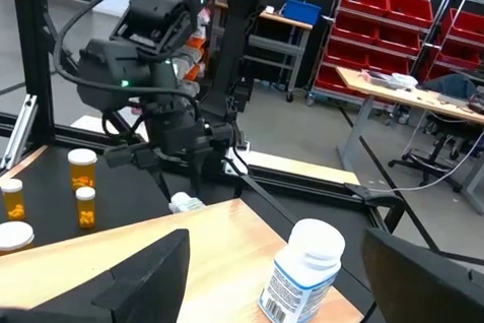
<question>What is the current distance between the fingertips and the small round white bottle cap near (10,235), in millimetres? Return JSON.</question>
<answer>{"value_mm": 405}</answer>
